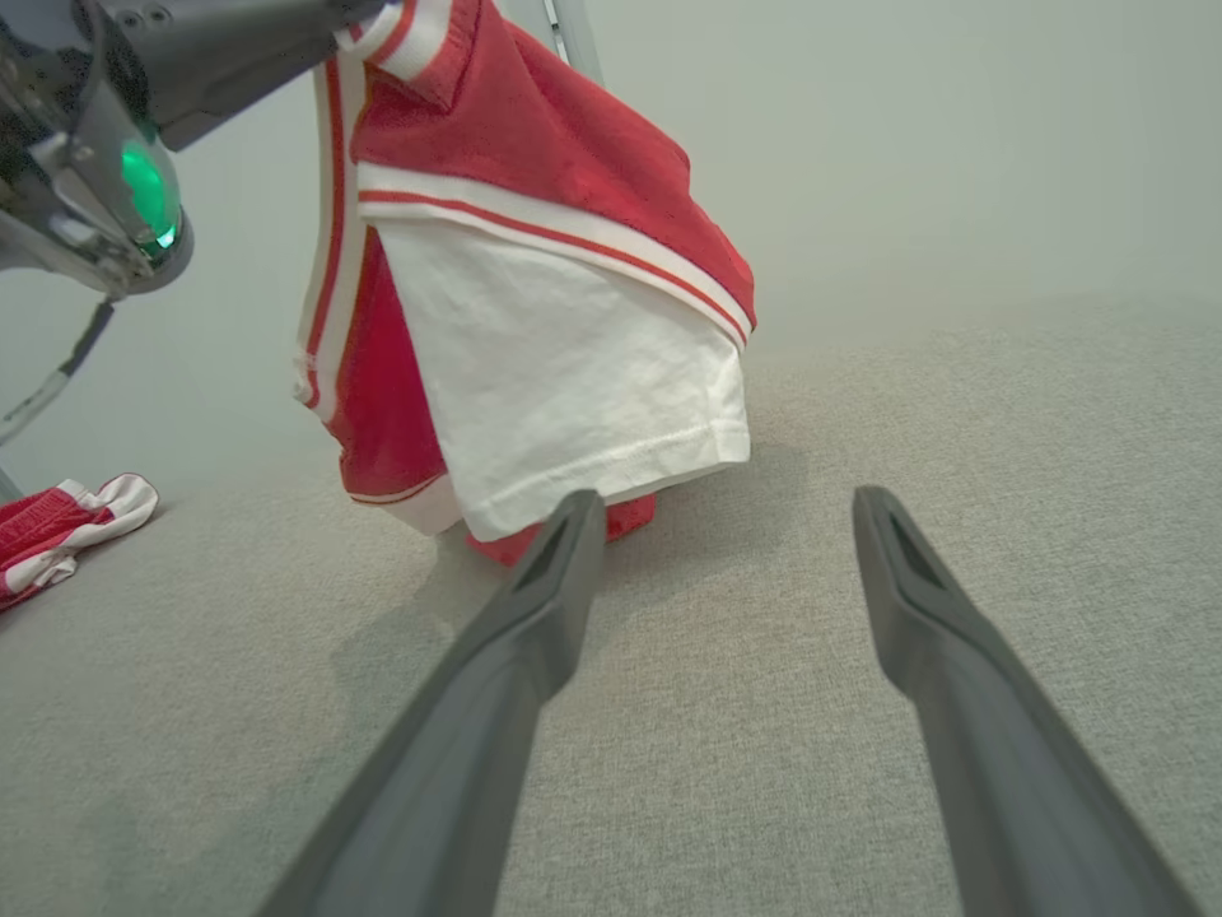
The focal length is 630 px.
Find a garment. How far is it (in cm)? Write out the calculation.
Location: (532, 316)
Edges: (517, 533), (541, 46)
Size in pixels = sqrt((541 - 517)^2 + (533 - 46)^2) = 488 px
Physical size: about 17.6 cm
Distance from the camera = focal length * physical size / size in pixels = 630 * 17.6 / 488 = 22.7 cm
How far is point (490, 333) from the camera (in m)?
0.229
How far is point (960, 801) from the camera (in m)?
0.066
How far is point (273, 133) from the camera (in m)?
0.700
